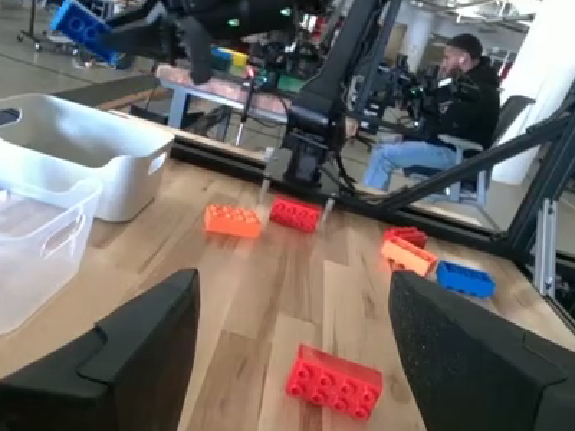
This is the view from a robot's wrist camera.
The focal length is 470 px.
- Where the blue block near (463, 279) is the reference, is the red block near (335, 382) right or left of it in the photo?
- Left
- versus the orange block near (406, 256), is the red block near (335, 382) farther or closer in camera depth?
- Closer
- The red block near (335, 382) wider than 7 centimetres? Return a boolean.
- False
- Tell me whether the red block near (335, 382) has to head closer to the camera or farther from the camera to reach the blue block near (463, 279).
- Farther
